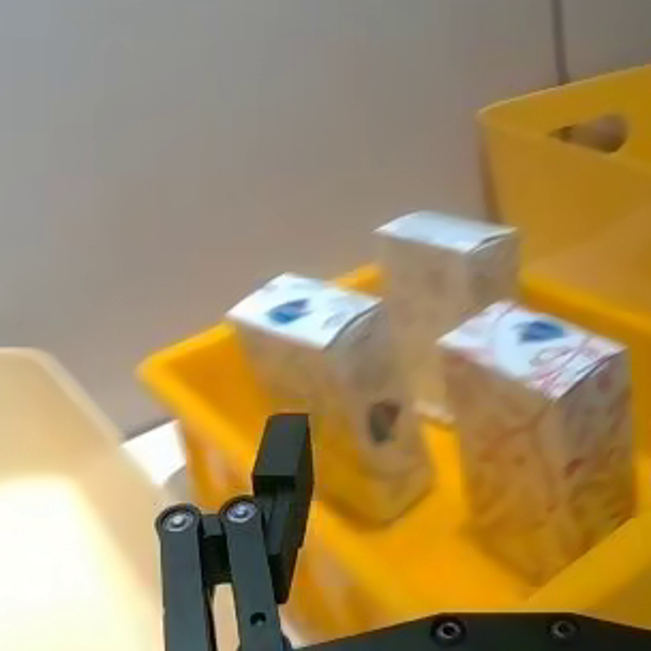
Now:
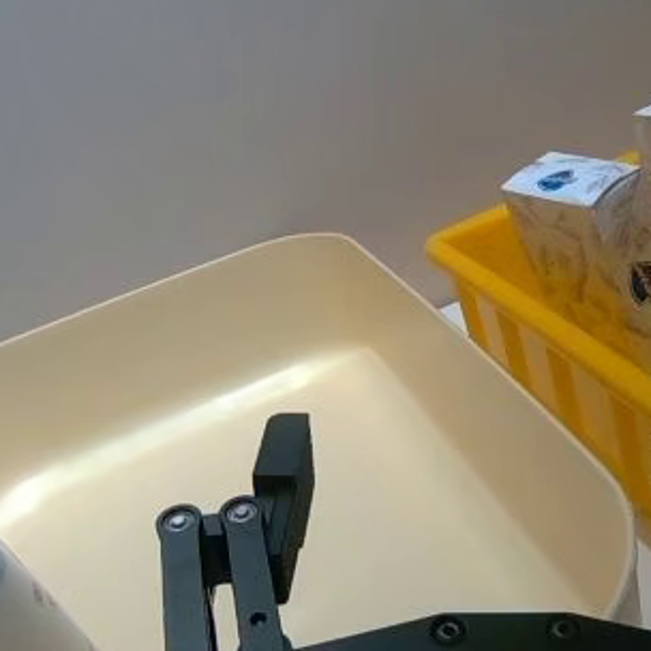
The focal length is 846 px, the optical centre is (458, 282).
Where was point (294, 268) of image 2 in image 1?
out of view
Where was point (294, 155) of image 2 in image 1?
out of view
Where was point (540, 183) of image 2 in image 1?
[272, 312]
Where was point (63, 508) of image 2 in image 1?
out of view
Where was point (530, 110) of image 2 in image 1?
[265, 210]
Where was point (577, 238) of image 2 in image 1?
[311, 378]
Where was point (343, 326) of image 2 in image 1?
[33, 457]
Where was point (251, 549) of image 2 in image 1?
on the gripper
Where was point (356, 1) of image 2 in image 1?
[63, 81]
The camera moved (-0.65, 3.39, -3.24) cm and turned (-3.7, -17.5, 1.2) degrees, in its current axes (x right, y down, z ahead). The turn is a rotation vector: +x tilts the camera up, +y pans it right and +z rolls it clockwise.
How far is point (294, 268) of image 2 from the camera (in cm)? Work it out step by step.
Same point in image 1: out of view, so can't triangulate
Depth ≈ 47.3 cm
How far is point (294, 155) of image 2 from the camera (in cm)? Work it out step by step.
Same point in image 1: out of view, so can't triangulate
Depth ≈ 47.0 cm
